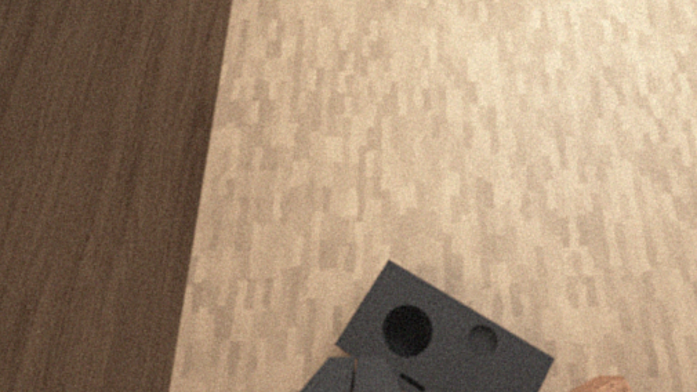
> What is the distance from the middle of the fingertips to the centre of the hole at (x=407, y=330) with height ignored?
roughly 3.3 centimeters
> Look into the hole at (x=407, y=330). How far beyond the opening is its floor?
roughly 3.6 centimeters
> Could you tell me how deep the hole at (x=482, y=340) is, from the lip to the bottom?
roughly 0.6 centimeters
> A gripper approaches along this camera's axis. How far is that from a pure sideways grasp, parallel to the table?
roughly 67°
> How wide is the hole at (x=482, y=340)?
roughly 2.4 centimeters
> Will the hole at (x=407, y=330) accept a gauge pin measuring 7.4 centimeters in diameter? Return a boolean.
false
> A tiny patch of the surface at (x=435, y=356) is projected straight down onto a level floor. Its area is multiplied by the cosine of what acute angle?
roughly 0°
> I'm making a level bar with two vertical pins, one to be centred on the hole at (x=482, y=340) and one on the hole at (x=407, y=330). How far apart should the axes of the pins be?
roughly 6.0 centimeters
